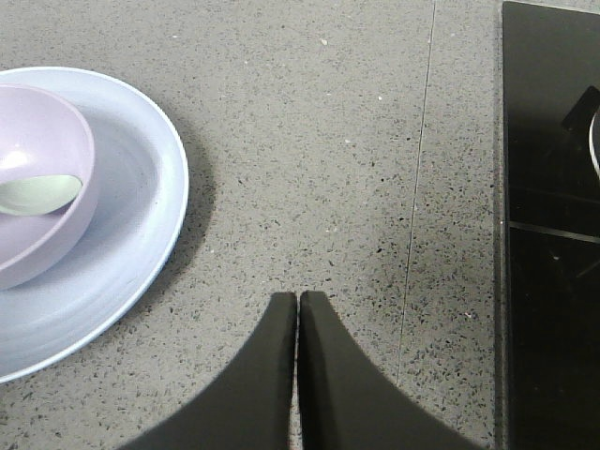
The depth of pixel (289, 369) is 0.08 m.
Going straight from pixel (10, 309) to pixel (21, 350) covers 0.03 m.
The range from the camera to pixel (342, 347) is 0.09 m.
